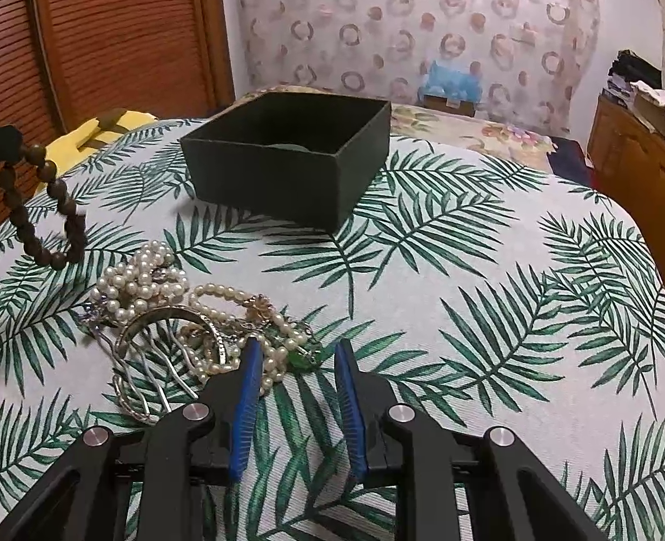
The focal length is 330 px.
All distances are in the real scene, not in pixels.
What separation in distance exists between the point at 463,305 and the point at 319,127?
0.21 metres

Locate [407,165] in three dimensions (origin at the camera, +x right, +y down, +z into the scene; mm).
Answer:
(70, -95, 290)

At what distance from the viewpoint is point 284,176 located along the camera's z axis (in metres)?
0.20

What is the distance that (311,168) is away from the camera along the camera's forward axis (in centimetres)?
19.1

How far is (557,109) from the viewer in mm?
1519

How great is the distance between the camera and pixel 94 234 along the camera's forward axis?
0.758ft

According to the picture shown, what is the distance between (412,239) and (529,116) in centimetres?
205.1

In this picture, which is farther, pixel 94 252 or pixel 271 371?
pixel 94 252

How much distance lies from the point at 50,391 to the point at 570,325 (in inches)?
12.09

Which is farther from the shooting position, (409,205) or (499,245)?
(409,205)

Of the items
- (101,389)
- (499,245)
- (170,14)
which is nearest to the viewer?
(101,389)

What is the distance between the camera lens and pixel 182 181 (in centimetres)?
28.3

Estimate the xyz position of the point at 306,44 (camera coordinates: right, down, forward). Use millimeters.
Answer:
(-134, -1472, 1812)

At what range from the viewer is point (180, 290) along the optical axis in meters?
0.17

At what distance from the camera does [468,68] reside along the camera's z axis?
1.63 m

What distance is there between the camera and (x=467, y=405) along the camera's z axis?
0.14m

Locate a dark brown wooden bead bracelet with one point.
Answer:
(41, 205)

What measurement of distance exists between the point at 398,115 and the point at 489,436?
52.04 inches
